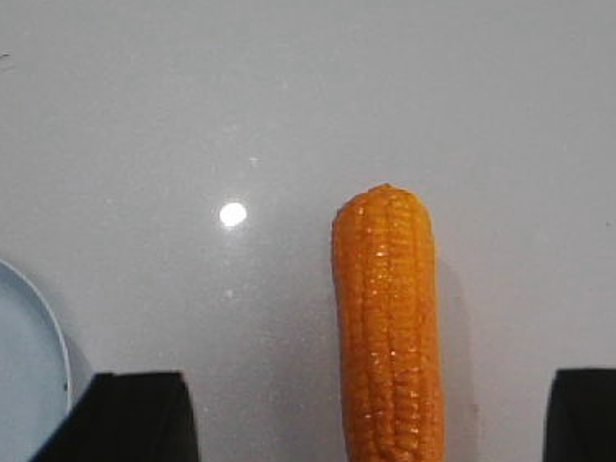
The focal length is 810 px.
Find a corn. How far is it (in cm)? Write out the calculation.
Position in the image: (382, 231)
Opposite edges: (340, 359), (436, 353)
Size in the image = √((436 - 340)² + (359 - 353)²) = 96 px
Physical size ≈ 3.7 cm
Depth = focal length × physical size / size in the image = 810 × 3.7 / 96 = 31.2 cm
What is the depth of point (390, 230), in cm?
33.4
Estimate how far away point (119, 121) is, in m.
0.435
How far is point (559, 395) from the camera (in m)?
0.108
